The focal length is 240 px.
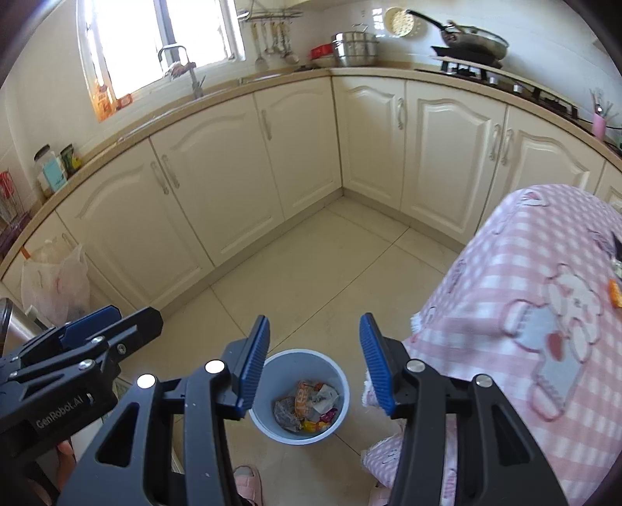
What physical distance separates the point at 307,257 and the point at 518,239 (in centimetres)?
102.9

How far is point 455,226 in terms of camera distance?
3.145 ft

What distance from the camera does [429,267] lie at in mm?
1010

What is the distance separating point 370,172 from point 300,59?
101.5cm

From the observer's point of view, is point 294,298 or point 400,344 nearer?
point 400,344

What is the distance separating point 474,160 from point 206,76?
1438mm

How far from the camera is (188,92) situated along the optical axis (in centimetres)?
95.5

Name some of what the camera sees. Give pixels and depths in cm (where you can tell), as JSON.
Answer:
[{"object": "yellow bag", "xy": [311, 424], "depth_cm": 60.8}, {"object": "plastic bag", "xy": [54, 280]}, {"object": "pink cloth", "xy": [544, 311]}]

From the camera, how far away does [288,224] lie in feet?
4.18

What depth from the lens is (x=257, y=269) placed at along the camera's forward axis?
3.759ft

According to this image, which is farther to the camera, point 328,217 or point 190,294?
point 328,217

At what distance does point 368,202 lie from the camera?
52.70 inches

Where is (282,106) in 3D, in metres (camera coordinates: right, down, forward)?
(-0.134, -0.653, 0.865)

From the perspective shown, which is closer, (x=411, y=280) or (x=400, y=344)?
(x=400, y=344)

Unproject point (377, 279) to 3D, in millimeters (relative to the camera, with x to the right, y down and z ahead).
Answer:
(277, 83, 1016)

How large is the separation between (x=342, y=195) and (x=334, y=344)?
94.8 cm

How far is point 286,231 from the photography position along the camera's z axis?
129.8 centimetres

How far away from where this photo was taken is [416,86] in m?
0.68
